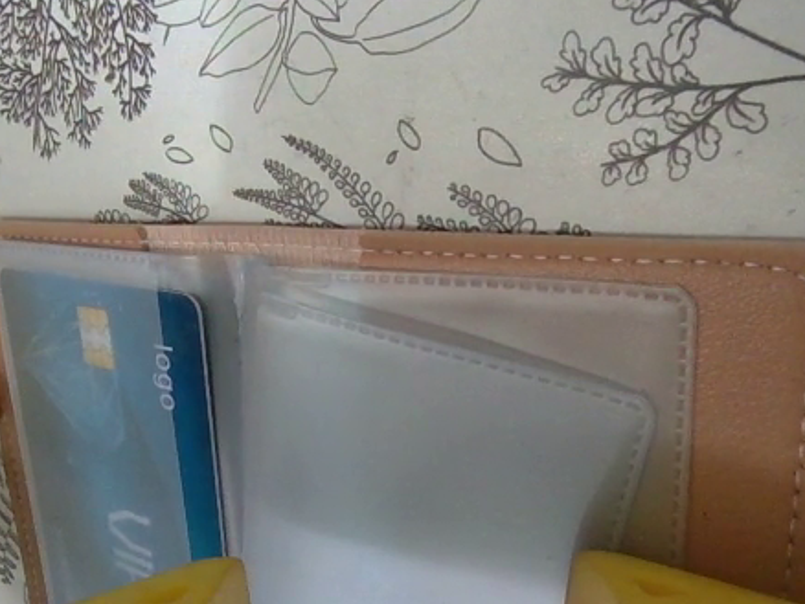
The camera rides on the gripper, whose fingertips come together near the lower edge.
> What lateral offset do the fingertips have to make up to be aligned with the card holder seen at (758, 355)?
A: 4cm to the right
B: 4cm to the left
A
> Self-check: in my camera frame, up or down to aim at the card holder seen at (758, 355)?
A: down
B: up
B
